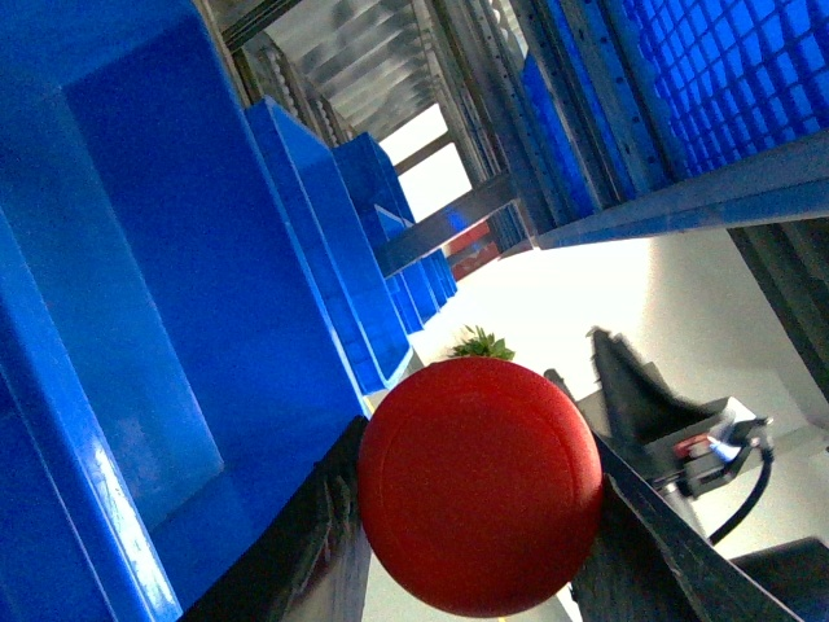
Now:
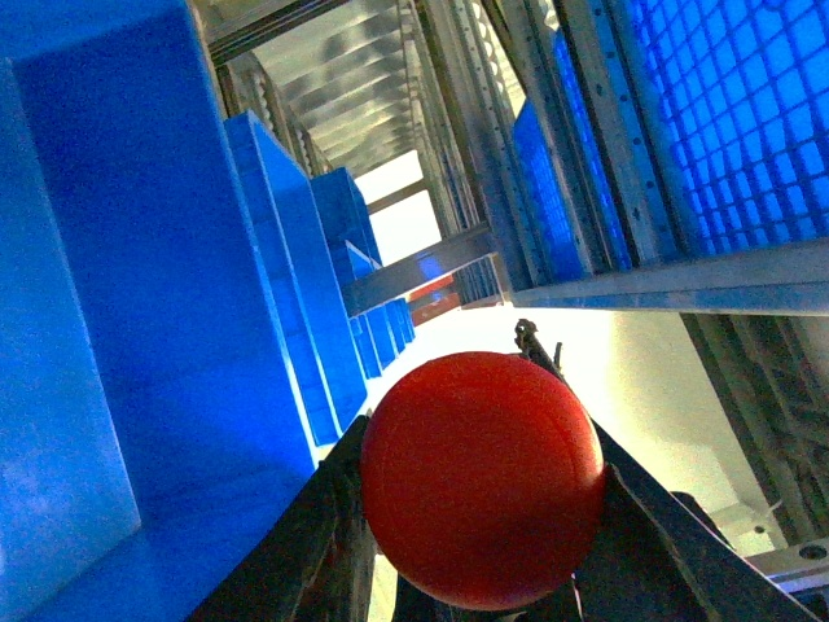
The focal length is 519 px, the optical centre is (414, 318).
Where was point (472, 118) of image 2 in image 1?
[481, 68]
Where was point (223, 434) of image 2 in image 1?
[279, 387]
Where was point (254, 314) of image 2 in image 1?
[292, 281]
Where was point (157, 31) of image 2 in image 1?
[175, 41]
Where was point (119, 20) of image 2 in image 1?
[142, 36]
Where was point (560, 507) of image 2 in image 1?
on the gripper
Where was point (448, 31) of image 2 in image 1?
out of view
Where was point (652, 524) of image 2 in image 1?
on the gripper
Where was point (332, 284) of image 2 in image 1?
[364, 248]
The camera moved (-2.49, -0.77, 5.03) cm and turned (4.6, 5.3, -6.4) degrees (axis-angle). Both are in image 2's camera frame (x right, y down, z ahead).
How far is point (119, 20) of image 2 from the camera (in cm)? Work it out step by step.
In image 1: (142, 36)
Lens distortion: small
Without the rotation = (142, 36) rotated by (-4.6, -5.3, 6.4) degrees = (123, 44)
Shift in y = 44 - 20 = 24 px
Pixels from centre = 44 - 318 = -274 px
Depth = (focal length * move down - pixels from centre * move ahead) / shift = (519 * (-0.77) - (-274) * 5.03) / 24 = (-399.63 - (-1378.22)) / 24 = 978.59 / 24 = 40.8 cm
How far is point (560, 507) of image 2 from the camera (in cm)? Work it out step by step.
In image 1: it moves with the camera, so can't triangulate
Estimated depth ~ 7.2 cm
